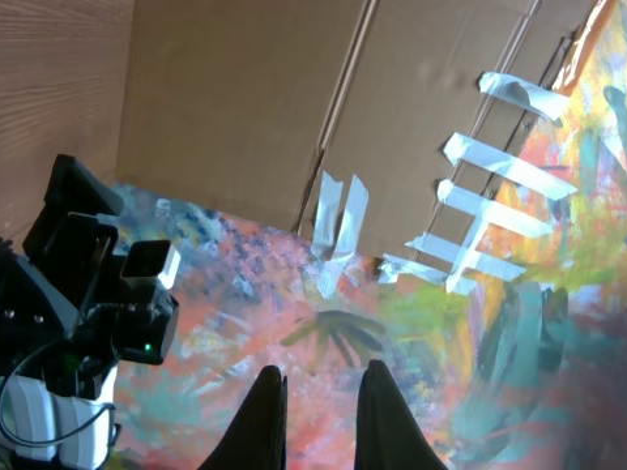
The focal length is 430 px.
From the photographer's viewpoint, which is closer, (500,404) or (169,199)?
(169,199)

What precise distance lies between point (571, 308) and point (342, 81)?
34.63 inches

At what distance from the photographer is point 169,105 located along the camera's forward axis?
0.907m

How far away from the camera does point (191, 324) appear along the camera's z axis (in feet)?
3.890

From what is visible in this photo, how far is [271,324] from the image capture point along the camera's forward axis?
1.189 metres

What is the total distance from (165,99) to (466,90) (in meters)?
0.645

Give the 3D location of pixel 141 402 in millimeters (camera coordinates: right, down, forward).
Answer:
(-539, 526, 1318)

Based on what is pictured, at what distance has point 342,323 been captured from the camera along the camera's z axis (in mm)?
1188

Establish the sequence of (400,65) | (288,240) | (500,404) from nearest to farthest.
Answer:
(400,65) → (288,240) → (500,404)

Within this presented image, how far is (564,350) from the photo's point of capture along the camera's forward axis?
123.5 cm

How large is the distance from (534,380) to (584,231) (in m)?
0.504

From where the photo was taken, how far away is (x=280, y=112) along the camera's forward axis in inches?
36.22

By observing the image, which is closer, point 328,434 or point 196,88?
point 196,88

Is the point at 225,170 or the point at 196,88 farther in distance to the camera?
the point at 225,170

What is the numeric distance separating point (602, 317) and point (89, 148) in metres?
1.348

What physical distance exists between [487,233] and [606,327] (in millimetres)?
491

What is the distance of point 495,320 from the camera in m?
1.187

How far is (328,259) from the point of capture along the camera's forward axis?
109.5cm

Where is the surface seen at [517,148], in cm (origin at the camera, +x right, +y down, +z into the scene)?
(46.4, -19.7, 96.5)

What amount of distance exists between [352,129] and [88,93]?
1.712 feet

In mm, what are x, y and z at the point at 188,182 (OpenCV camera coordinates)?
(-291, -123, 987)

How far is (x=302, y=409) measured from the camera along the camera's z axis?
4.400 feet

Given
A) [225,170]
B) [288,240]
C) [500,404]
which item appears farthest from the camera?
[500,404]
